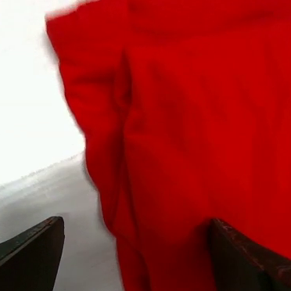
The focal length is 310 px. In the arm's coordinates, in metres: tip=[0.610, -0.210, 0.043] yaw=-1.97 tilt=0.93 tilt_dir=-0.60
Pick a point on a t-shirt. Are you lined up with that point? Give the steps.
T-shirt: at (253, 117)
Going straight down, the gripper lands at: (135, 225)
Error right in the picture ≈ 0.062 m
Error up in the picture ≈ 0.056 m
Picture right, in the arm's axes = (cos(yaw), sin(yaw)) = (cos(-1.97), sin(-1.97)) = (-0.389, -0.921)
Picture up, in the arm's axes = (-sin(yaw), cos(yaw)) = (0.921, -0.389)
Move = error right × picture right + error up × picture up = 0.062 × (-0.389, -0.921) + 0.056 × (0.921, -0.389) = (0.027, -0.079) m
New position = tip + move = (0.610, -0.210) + (0.027, -0.079) = (0.637, -0.289) m
Distance to move = √(0.027² + (-0.079)²) = 0.083 m
Lined up (within 0.02 m)? 0.083 ≥ 0.02, so no
